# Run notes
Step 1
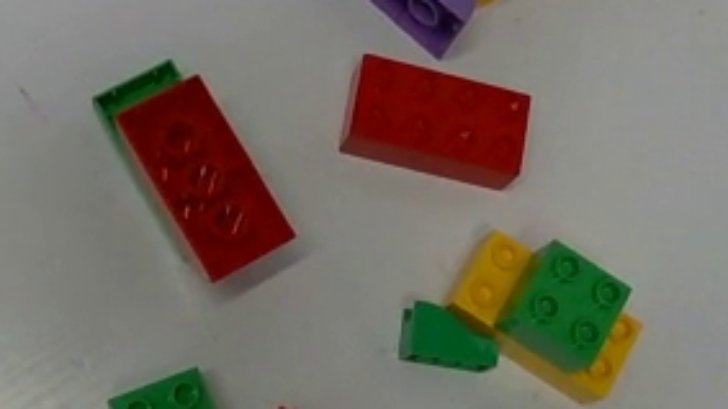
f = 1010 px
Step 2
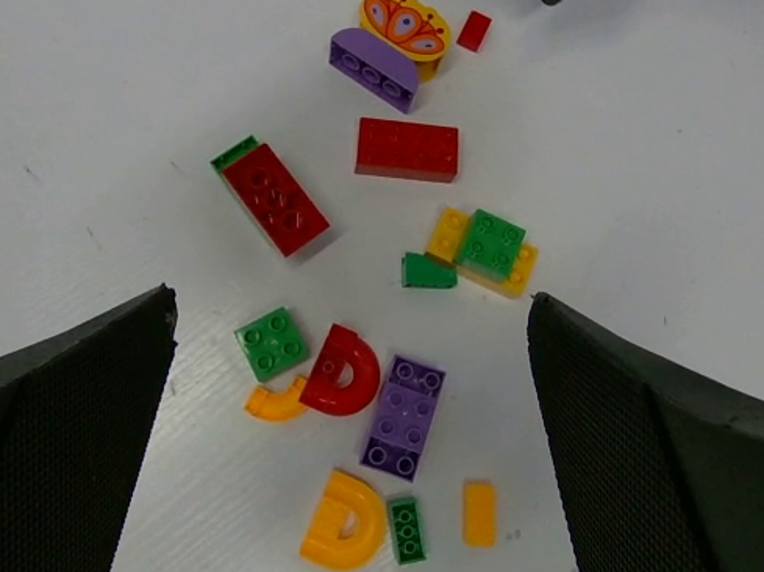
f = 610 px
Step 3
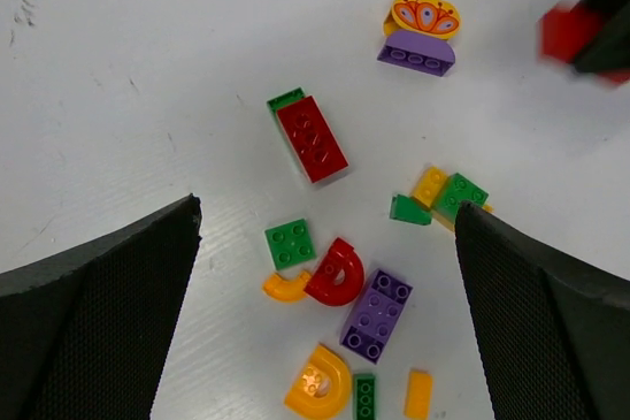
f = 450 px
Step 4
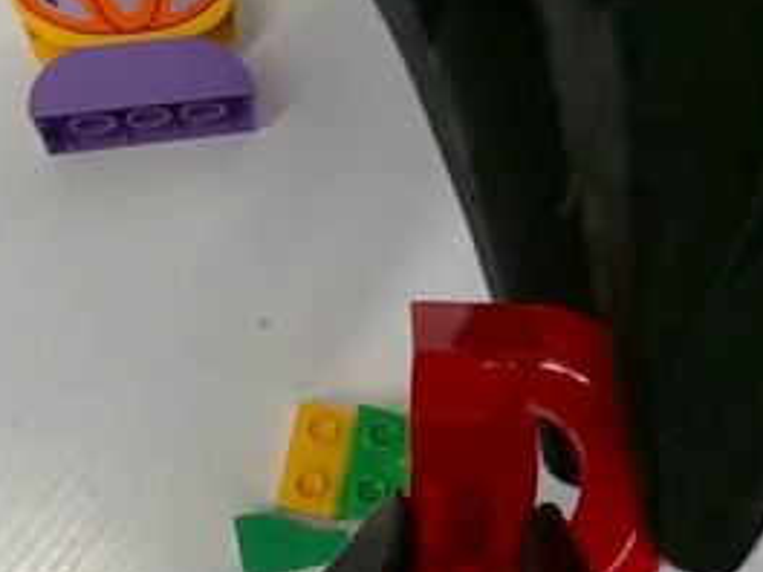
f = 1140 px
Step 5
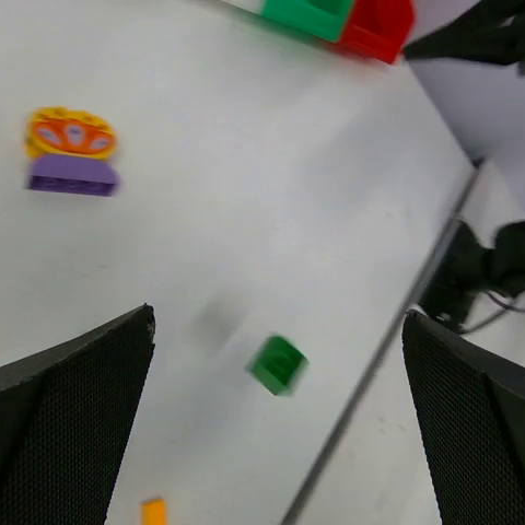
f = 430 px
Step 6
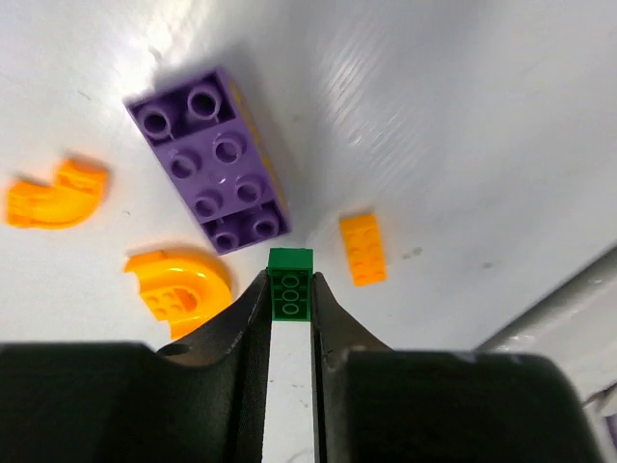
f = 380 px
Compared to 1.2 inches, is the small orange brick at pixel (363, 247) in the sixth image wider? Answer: No
